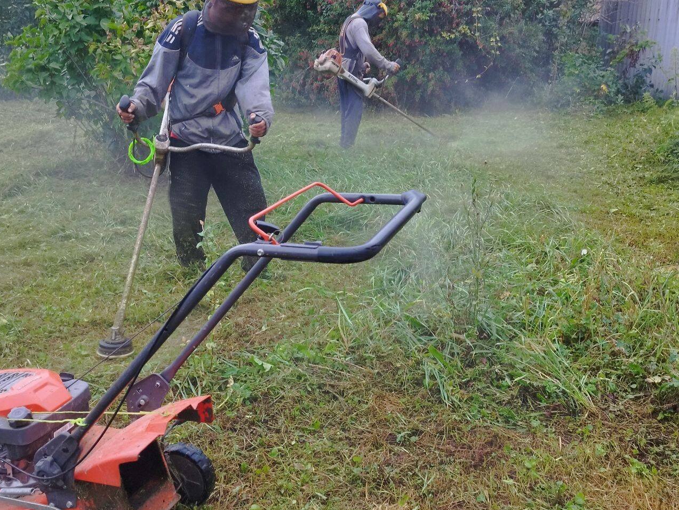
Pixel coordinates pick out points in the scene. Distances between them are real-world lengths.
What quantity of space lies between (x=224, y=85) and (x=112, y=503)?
8.79 ft

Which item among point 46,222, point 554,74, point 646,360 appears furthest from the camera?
point 554,74

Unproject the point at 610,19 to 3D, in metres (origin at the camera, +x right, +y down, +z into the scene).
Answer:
(4.89, -4.24, 12.87)

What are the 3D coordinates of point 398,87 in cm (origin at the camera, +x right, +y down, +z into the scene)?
(98, -279, 1194)

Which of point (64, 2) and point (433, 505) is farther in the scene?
point (64, 2)

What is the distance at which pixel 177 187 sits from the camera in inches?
182

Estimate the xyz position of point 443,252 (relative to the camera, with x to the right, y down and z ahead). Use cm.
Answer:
(65, -1, 449)

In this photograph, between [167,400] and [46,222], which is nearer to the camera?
[167,400]

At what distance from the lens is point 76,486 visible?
2.39 m

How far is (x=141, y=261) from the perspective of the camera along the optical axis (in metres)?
5.26

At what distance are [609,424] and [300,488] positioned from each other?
1401 millimetres

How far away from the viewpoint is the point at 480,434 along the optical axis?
3.18 meters

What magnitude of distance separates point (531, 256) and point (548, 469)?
1.99m

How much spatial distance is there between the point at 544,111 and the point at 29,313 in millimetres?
9397

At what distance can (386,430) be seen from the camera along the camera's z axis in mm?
3239

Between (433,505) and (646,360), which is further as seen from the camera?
(646,360)

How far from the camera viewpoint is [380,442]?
125 inches

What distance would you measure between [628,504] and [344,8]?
1043 cm

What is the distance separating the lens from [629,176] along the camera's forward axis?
24.1 feet

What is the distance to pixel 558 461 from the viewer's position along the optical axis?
9.79 feet

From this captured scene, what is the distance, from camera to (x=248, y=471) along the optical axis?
3.03 metres

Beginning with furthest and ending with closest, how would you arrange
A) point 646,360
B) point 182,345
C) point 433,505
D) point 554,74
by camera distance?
point 554,74, point 182,345, point 646,360, point 433,505

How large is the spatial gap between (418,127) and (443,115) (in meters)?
1.92
